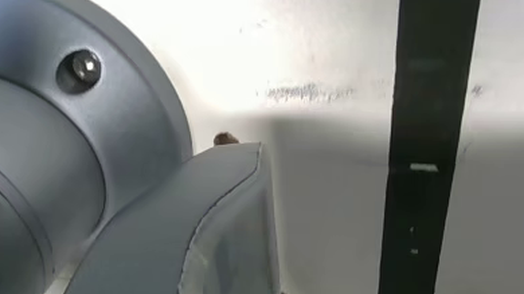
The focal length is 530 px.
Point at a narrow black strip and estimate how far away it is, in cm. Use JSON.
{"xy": [429, 102], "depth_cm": 14.9}
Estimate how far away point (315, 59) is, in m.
0.15
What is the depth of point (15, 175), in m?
0.13
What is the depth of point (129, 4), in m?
0.15
